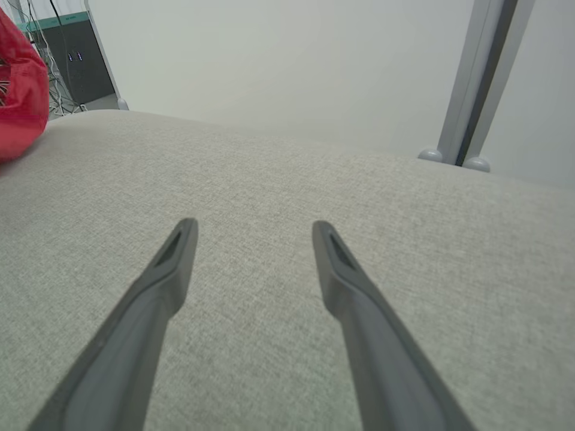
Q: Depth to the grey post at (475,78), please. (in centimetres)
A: Approximately 45.7 centimetres
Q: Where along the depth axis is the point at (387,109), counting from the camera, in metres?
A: Approximately 0.540 metres
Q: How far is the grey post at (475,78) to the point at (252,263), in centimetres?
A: Approximately 48.0 centimetres
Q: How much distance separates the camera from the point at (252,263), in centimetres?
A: Approximately 16.5 centimetres
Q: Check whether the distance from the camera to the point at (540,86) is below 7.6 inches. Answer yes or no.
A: No
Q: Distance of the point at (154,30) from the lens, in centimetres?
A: Approximately 72.3 centimetres
